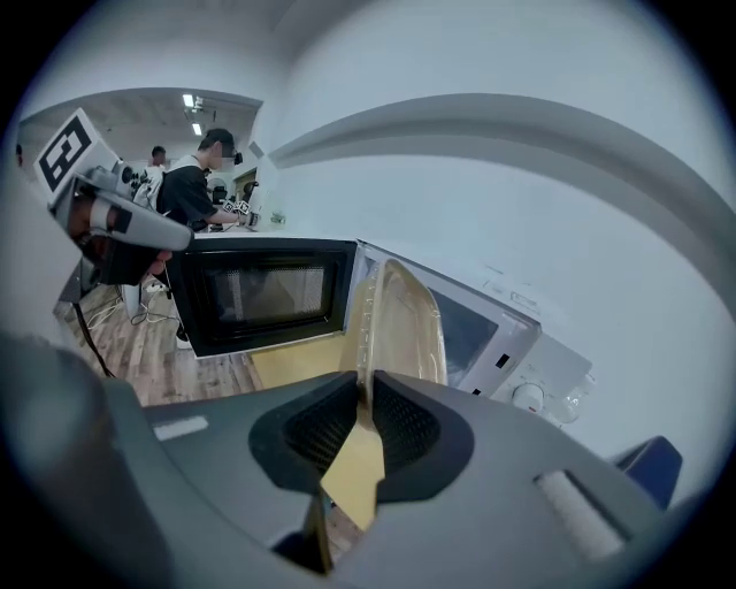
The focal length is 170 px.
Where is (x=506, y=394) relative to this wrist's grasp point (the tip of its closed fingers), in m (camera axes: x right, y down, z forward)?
(0.190, 0.084, 0.066)

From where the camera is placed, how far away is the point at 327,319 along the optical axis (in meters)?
0.411

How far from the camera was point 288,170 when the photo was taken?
60.59 inches

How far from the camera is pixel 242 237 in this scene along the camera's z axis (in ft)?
0.765

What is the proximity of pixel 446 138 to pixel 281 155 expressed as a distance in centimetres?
189.1

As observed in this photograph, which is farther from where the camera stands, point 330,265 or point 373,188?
point 373,188

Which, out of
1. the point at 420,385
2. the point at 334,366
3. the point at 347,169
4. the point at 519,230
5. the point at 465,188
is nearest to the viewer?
the point at 420,385

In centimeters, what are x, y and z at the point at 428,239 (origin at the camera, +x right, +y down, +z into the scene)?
(23.7, -19.7, 64.5)

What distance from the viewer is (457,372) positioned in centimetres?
33.0

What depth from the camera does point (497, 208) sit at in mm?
450

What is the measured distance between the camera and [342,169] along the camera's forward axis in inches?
37.26

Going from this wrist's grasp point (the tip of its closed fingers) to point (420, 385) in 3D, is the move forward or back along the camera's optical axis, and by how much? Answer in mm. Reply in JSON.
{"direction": "back", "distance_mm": 22}

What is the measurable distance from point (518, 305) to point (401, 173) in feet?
2.369

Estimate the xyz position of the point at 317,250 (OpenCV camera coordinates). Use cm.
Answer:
(-9.3, -7.5, 31.5)

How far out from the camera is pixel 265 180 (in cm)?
174.4

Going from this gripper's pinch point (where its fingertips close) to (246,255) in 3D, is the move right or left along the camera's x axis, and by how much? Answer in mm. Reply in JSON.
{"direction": "left", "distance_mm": 193}

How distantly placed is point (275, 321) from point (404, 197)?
0.681m

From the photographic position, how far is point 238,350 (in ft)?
1.017

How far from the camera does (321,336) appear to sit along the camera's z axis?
1.371 feet

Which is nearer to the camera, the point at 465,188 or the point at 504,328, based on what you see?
the point at 504,328

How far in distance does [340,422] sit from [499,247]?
0.618 metres

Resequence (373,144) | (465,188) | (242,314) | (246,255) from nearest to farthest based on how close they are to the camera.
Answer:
(246,255), (242,314), (465,188), (373,144)

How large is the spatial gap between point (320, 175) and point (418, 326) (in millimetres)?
1353

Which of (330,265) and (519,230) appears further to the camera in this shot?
(519,230)

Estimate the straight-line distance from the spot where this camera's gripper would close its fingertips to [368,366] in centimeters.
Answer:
1.0

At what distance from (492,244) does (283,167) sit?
217.4 cm

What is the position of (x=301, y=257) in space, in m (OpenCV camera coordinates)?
(-0.122, -0.062, 0.308)
